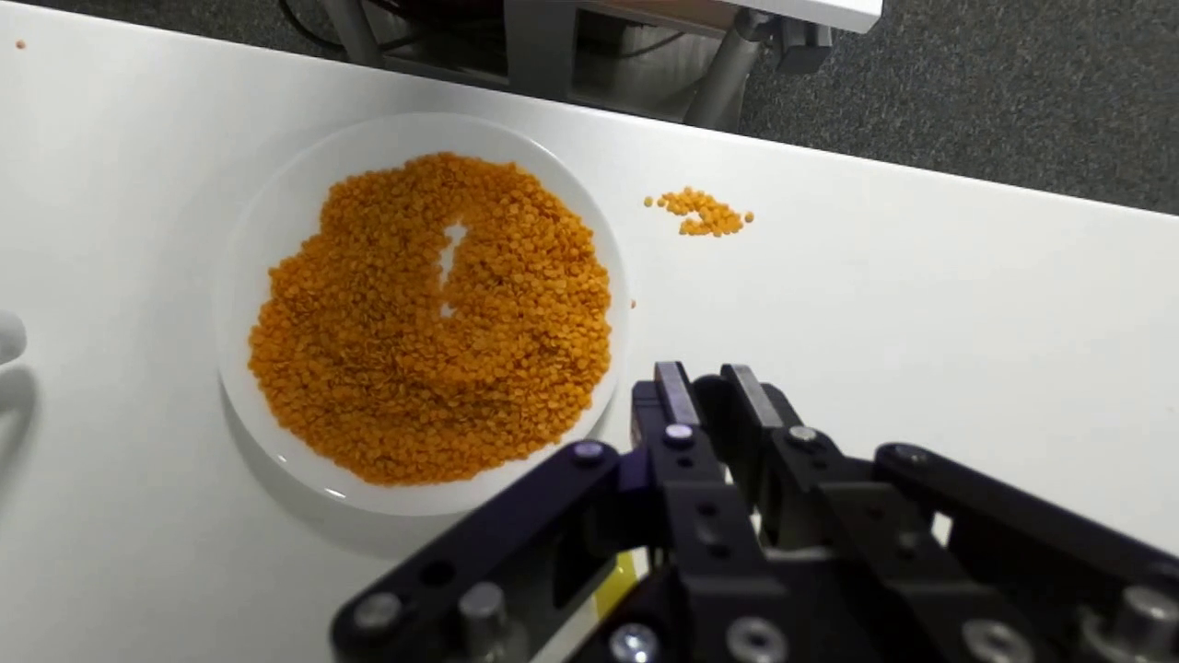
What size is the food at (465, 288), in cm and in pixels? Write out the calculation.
Real size ≈ 15.3 cm
Opposite edges: (337, 463), (541, 186)
Size in pixels = √((541 - 337)² + (463 - 186)²) = 344 px
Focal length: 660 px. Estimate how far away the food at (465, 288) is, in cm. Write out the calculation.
Depth = focal length × real size / size in pixels = 660 × 15.3 / 344 = 29.4 cm
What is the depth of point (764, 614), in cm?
7.6
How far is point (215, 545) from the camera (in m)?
0.292
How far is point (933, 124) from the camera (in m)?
1.399
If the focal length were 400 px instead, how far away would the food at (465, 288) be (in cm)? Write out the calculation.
Depth = focal length × real size / size in pixels = 400 × 15.3 / 344 = 17.8 cm
